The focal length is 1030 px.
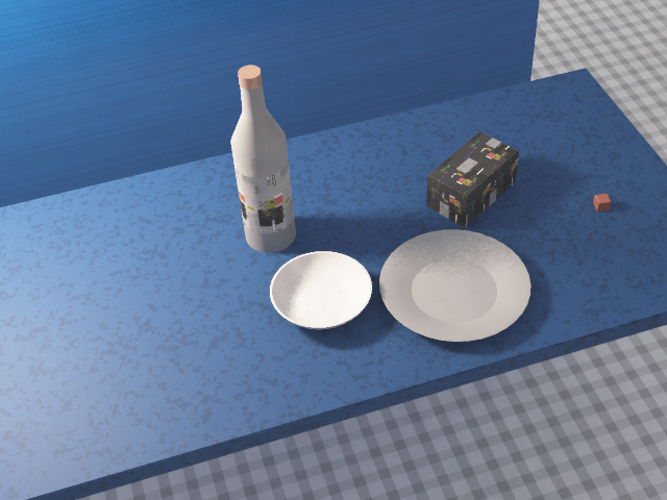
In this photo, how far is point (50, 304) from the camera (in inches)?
58.33

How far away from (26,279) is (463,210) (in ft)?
2.14

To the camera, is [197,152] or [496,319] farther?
[197,152]

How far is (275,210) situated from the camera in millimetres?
1475

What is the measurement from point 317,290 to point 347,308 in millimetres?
57

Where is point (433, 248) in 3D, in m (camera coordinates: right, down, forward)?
(0.146, -0.002, 1.506)

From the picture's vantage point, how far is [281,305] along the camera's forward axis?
1.44m

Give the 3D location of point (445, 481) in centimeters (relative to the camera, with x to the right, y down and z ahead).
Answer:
(21.5, 44.5, 197.1)

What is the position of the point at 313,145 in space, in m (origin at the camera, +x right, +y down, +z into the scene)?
(-0.033, -0.173, 1.698)

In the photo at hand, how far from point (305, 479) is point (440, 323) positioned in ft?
2.30

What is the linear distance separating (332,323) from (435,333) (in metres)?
0.14

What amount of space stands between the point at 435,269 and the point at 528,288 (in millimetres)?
139

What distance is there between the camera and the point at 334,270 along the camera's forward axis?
58.41 inches

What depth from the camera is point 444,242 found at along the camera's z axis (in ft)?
4.96

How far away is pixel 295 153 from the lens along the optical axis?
168.6cm

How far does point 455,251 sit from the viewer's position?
1504 mm

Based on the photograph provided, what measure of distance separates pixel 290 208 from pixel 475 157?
0.30 m

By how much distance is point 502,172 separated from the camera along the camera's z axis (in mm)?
1556

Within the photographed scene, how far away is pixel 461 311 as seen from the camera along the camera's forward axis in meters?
1.43
